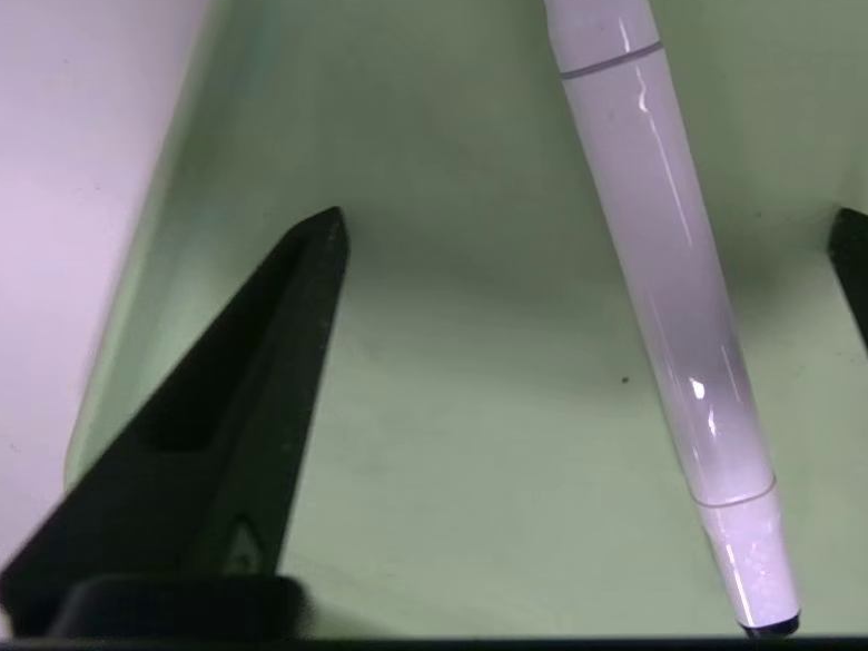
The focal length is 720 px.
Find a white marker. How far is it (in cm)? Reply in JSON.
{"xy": [611, 57], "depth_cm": 10.9}
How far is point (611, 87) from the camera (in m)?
0.110
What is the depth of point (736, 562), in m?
0.134
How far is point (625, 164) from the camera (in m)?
0.114
